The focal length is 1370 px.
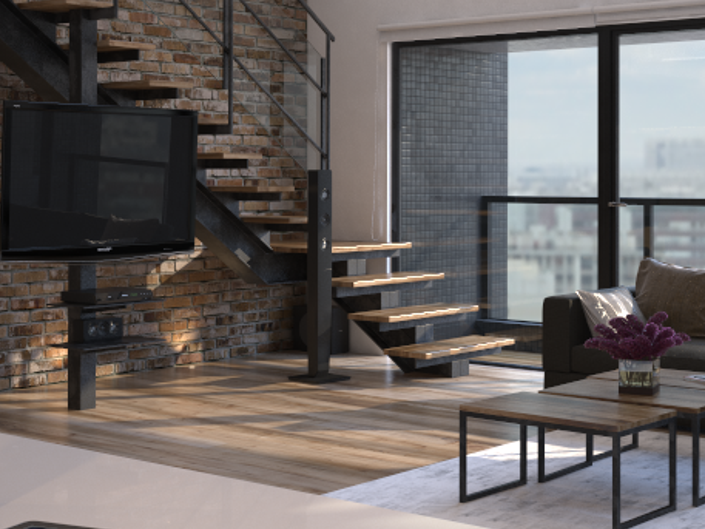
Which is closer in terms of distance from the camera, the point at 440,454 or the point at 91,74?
the point at 440,454

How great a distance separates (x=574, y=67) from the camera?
7997 mm

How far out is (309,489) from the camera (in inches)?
204

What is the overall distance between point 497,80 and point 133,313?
2.61 meters

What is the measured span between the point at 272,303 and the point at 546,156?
7.06 ft

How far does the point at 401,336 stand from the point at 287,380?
79 centimetres

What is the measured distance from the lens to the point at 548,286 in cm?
820

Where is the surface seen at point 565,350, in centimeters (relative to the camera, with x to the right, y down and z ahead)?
(103, 42, 664)

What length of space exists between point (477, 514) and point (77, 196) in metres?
2.84

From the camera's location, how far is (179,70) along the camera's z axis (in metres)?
8.39

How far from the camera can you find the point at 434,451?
589cm

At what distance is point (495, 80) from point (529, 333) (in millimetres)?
1563

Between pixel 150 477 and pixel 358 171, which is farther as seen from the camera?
pixel 358 171

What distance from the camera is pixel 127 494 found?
2049 millimetres

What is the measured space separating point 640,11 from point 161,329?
3.42m

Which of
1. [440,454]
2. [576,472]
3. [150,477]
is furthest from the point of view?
[440,454]

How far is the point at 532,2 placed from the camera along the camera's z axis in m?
8.08

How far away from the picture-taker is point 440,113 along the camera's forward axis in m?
8.65

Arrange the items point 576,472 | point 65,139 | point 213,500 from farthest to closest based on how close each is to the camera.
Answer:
point 65,139 → point 576,472 → point 213,500

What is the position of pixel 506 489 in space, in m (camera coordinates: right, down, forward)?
(0.57, 0.83, 5.14)

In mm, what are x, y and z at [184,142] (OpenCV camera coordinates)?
(-878, -639, 7160)

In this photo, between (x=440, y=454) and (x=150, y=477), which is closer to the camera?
(x=150, y=477)

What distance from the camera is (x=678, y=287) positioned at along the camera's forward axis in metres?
6.83
